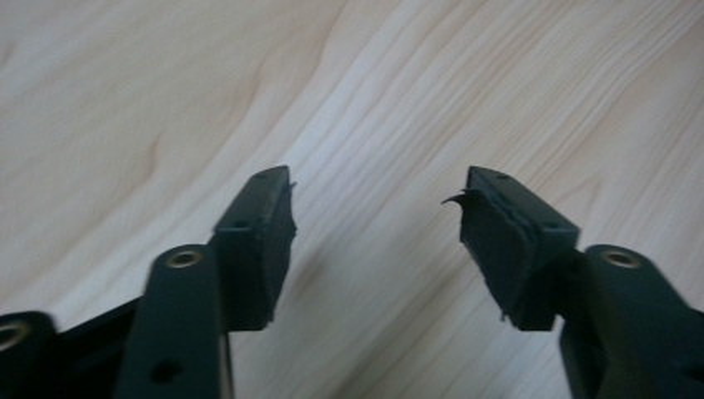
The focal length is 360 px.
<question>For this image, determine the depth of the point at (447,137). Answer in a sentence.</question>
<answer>Judging by eye, the point at (447,137) is 0.140 m from the camera.</answer>
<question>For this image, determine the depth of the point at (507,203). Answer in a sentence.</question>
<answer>Judging by eye, the point at (507,203) is 0.082 m from the camera.</answer>
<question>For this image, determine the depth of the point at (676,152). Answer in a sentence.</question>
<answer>Judging by eye, the point at (676,152) is 0.134 m from the camera.</answer>
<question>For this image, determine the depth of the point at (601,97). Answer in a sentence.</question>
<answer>Judging by eye, the point at (601,97) is 0.146 m from the camera.</answer>
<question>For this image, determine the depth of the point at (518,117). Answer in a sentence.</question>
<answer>Judging by eye, the point at (518,117) is 0.143 m from the camera.</answer>
